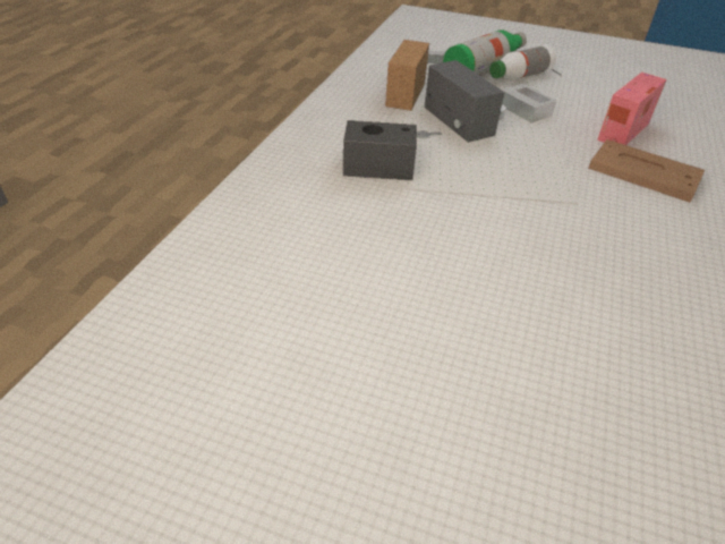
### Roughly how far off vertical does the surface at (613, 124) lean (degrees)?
0 deg

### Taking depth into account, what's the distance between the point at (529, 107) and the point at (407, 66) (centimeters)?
20.9 cm

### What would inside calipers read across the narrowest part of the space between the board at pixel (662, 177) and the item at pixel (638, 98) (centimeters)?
1.1 cm

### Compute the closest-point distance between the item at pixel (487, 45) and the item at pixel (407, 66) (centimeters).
5.7 cm

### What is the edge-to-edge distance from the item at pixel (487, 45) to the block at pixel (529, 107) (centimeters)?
8.5 cm

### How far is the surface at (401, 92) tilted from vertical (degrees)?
0 deg

